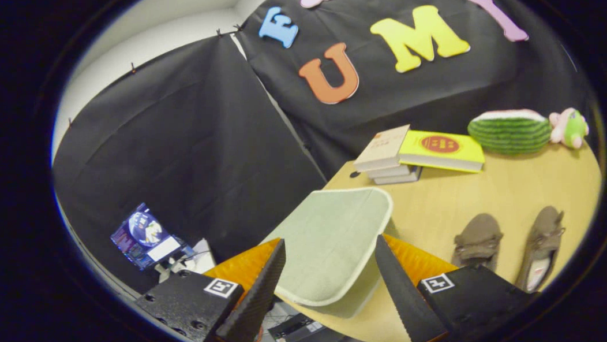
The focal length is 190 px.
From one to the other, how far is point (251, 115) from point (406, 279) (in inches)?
46.45

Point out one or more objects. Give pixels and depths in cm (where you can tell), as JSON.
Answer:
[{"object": "pale green storage box", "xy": [329, 240]}, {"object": "tabletop", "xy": [472, 195], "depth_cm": 31.8}]

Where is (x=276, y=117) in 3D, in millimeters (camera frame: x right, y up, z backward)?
(-182, 388, -1160)

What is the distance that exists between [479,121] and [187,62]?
1551 millimetres

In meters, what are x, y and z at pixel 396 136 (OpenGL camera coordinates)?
(0.330, 0.144, -0.607)

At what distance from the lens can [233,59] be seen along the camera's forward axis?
3.270 feet

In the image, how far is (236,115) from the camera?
1056 millimetres

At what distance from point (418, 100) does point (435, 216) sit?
54.8cm

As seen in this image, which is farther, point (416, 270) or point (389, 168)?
point (389, 168)

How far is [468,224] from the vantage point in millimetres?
250

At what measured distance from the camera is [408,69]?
1.816 feet

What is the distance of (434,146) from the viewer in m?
0.464

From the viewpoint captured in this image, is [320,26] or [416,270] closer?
[416,270]

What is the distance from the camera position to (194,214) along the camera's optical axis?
97.1 cm

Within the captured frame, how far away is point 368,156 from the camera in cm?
58.8

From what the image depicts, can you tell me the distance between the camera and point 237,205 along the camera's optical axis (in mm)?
1082

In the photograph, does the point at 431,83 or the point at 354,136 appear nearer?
the point at 431,83

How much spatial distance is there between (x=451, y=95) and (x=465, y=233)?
59.2 centimetres
